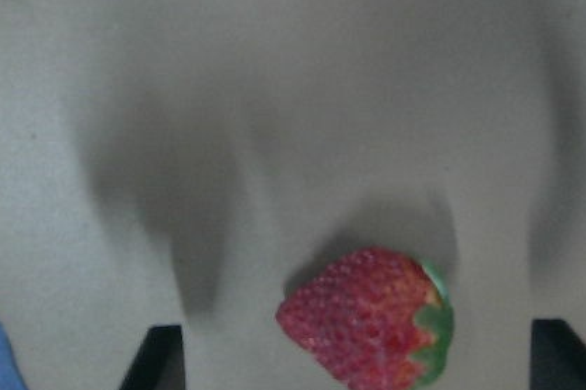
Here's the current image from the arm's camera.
**Question:** Width of the strawberry at (373,317) please.
**Answer:** about 3.2 cm

**Question:** I'd like the distance from the camera to the strawberry at (373,317).
**Answer:** about 13.6 cm

